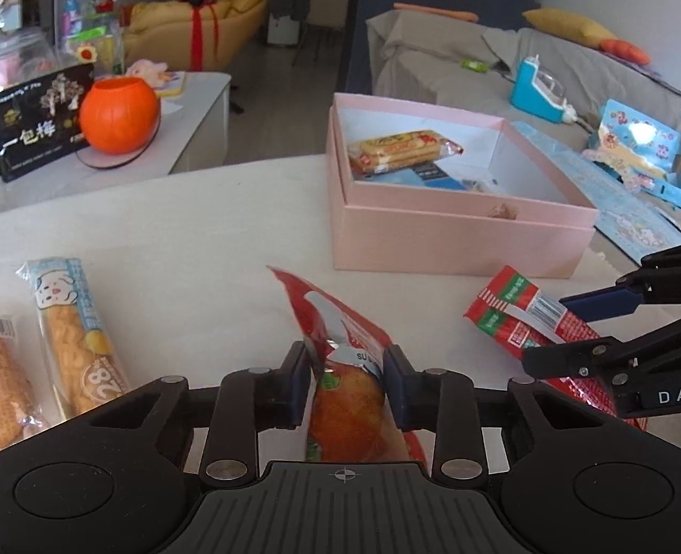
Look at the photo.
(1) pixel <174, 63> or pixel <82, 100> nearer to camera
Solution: Pixel <82, 100> is nearer.
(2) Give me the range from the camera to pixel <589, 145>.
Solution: Roughly 34.1 inches.
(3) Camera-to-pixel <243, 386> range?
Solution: 3.7 inches, roughly.
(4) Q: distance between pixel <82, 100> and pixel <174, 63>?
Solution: 47.4 inches or so.
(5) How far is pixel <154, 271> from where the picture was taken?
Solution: That's 9.8 inches.
